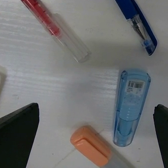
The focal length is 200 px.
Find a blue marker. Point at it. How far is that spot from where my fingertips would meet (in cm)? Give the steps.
Where the fingertips would meet: at (95, 108), depth ≈ 14.9 cm
Blue marker: at (130, 107), depth ≈ 18.6 cm
Forward = object depth − fingertip depth = 18.6 − 14.9 = 3.7 cm
Right of the fingertips ≈ 3.1 cm
Down from the fingertips ≈ 0.4 cm
Straight-line distance = √(forward² + right² + down²) = √(3.7² + 3.1² + 0.4²) = 4.8 cm
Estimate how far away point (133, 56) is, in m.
0.179
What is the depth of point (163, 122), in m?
0.125
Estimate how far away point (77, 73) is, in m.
0.184
